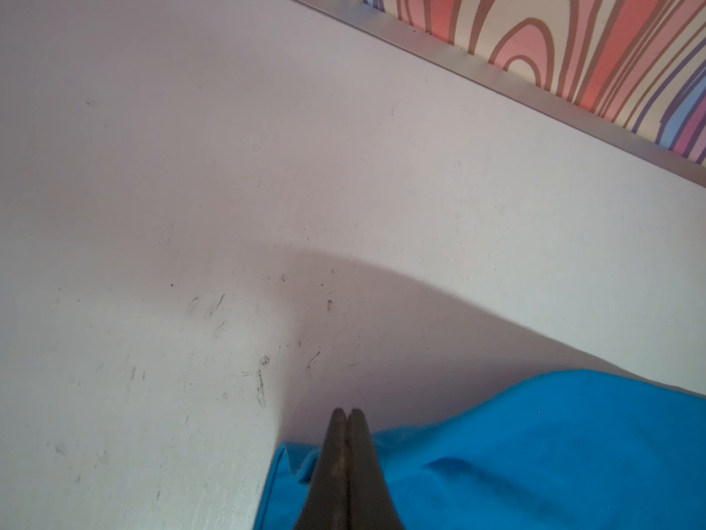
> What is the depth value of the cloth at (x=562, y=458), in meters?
About 0.194 meters
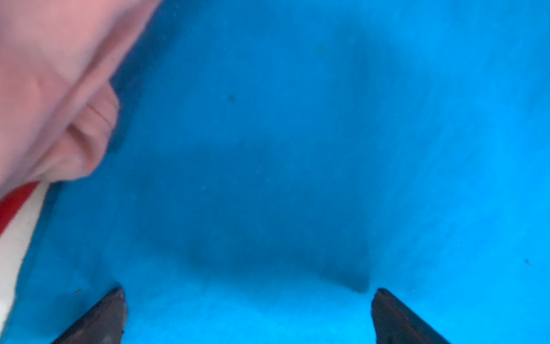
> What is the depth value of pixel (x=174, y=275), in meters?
About 0.093 meters
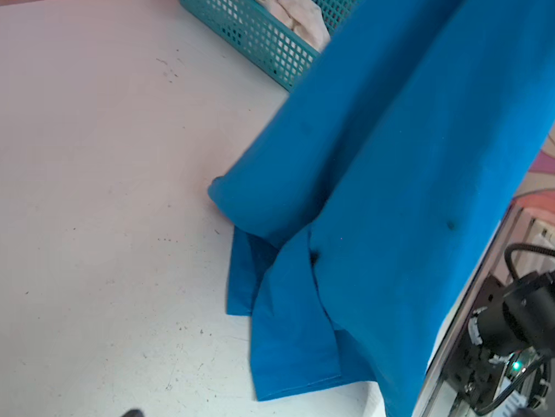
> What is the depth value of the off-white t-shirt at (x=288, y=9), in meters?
About 0.672 meters
